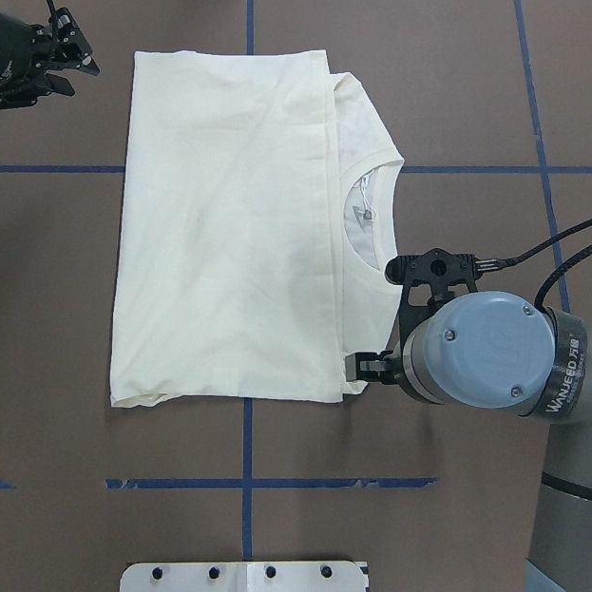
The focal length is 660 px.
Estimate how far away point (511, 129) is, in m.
0.927
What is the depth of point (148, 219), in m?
0.858
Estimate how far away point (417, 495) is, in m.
0.758
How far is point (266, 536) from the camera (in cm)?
73.8
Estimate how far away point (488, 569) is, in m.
0.729
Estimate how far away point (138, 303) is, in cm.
80.8
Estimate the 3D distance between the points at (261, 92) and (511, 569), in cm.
65.9
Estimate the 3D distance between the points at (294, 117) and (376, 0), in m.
0.249
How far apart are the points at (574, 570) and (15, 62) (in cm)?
60.5
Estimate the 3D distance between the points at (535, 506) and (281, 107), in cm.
58.5
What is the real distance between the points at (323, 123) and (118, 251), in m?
0.327
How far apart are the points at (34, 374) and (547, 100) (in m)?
0.781
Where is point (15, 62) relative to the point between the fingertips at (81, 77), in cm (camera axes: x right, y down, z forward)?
-1.9, 2.4, -14.8
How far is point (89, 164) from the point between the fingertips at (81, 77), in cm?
16.2
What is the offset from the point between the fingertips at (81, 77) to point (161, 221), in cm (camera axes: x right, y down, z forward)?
7.8, 16.2, 8.9
